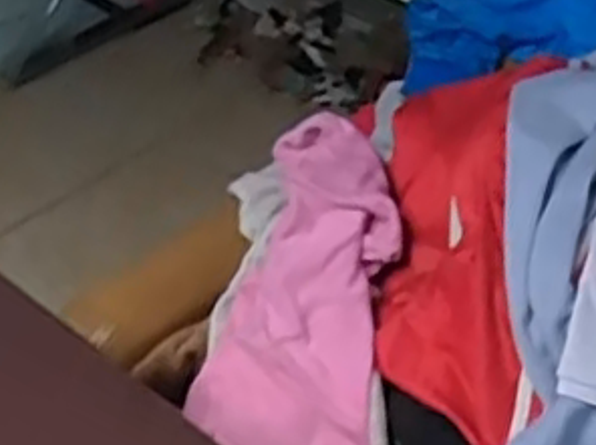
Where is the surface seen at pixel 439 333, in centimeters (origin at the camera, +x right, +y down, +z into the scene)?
(11.8, 9.1, 95.8)

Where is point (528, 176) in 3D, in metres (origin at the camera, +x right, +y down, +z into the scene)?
(0.191, -0.038, 0.938)

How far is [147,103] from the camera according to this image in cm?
219.9

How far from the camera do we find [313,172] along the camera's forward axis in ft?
3.349

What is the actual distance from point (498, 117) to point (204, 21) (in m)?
1.545

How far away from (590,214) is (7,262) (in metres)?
1.130

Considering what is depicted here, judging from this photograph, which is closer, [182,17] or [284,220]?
[284,220]

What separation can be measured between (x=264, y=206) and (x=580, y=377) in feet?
1.170

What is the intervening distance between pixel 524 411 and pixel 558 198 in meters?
0.173

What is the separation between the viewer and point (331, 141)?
1050 millimetres

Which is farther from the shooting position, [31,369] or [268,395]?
[268,395]

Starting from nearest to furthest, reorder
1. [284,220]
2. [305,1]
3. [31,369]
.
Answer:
1. [31,369]
2. [284,220]
3. [305,1]

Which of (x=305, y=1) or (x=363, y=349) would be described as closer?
(x=363, y=349)

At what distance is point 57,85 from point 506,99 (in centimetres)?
128.3

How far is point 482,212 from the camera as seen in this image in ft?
3.091

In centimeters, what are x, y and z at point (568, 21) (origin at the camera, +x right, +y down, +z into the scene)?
(26.3, -19.4, 108.1)

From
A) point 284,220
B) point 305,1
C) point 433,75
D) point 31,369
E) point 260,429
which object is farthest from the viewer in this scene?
point 305,1

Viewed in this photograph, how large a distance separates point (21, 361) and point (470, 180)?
37.9 centimetres

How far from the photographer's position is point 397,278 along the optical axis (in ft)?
3.345

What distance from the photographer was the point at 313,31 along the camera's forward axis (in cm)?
243.1

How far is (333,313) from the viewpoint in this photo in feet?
3.206

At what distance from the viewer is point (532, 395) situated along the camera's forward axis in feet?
2.899

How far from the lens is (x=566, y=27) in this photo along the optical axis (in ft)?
3.554
